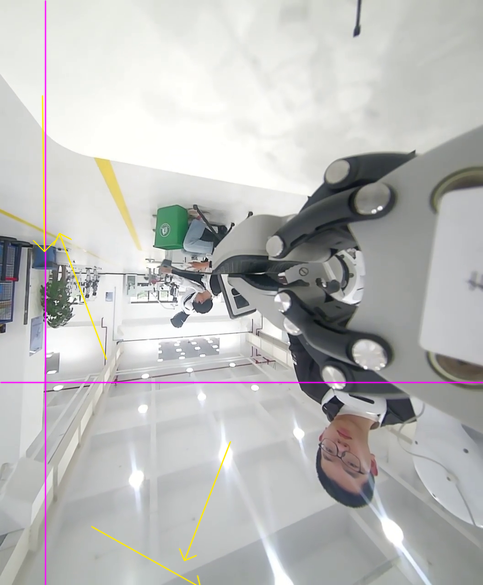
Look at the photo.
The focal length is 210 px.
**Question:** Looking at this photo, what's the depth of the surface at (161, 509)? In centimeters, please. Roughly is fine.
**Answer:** 339

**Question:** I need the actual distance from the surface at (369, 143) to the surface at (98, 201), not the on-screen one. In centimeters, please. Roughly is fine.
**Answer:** 257

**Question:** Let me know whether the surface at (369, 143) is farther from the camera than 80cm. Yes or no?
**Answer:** no

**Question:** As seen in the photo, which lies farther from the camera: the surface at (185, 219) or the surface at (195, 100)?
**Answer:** surface at (185, 219)

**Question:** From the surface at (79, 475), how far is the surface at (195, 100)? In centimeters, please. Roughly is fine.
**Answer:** 612

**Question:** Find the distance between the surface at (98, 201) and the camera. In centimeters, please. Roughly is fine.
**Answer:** 222

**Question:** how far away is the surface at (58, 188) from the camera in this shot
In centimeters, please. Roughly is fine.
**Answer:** 196

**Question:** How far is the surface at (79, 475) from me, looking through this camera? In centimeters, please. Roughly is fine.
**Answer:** 389

